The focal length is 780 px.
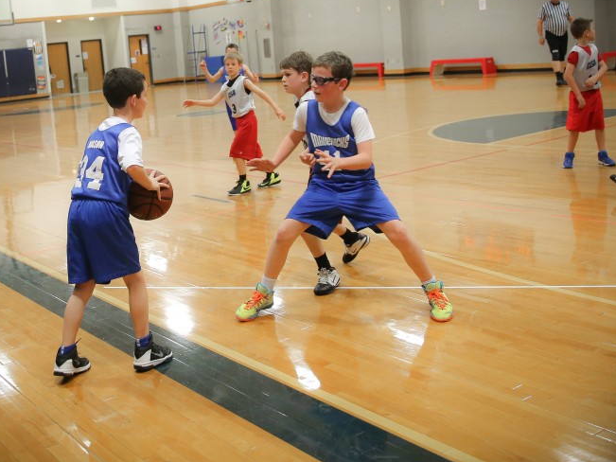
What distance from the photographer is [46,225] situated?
7.33m

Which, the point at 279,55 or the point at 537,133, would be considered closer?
the point at 537,133

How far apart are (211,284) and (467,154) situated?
481 centimetres

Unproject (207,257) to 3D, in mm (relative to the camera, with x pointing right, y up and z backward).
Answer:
(-764, -205, -5883)

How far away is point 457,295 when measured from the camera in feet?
15.3

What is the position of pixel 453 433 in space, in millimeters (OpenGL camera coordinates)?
(570, -792, -3071)

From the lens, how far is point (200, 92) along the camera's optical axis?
24.3 m

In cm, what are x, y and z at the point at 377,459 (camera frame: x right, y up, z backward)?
(26, -85, -291)

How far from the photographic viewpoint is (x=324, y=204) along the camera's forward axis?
14.3 feet

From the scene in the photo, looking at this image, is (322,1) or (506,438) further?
(322,1)

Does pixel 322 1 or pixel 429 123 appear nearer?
pixel 429 123

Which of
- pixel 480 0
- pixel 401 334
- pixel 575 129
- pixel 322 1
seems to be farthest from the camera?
pixel 322 1

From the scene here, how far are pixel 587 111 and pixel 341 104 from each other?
4291mm

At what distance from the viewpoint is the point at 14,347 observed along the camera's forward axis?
171 inches

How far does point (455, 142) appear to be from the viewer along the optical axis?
10081 mm

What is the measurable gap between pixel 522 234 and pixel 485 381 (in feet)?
8.30

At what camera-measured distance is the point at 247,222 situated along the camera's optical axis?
6937 millimetres

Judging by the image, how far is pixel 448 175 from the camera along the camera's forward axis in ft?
26.6

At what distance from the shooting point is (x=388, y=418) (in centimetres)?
322

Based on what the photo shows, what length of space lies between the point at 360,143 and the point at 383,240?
188cm

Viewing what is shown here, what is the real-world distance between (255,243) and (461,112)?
25.7ft

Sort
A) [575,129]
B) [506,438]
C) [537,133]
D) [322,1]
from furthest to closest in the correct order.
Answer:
[322,1] → [537,133] → [575,129] → [506,438]

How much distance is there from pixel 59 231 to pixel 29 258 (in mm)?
905
